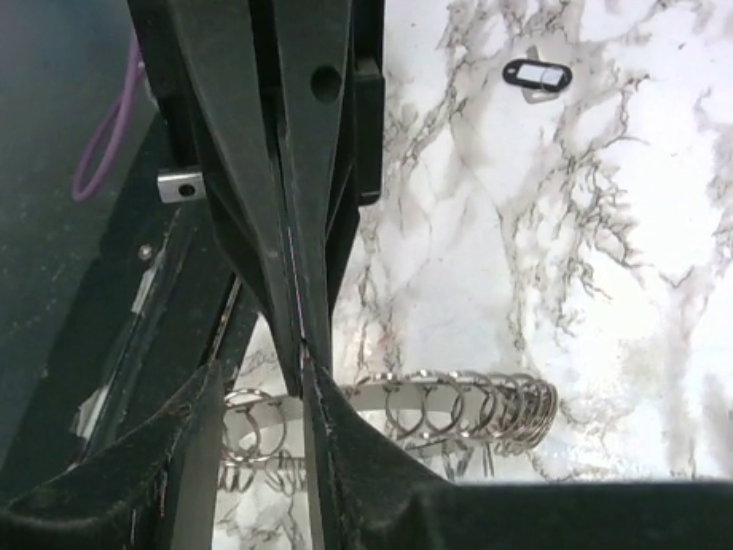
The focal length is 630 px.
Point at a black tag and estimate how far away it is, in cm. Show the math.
Position in the image: (537, 75)
Endpoints: (504, 69), (570, 81)
Size in pixels = sqrt((570 - 504)^2 + (81 - 69)^2) = 67 px
Actual size: about 4.7 cm
Distance = focal length * actual size / size in pixels = 630 * 4.7 / 67 = 44.2 cm
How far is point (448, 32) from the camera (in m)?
0.492
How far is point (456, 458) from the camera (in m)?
0.359
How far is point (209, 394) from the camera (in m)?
0.128
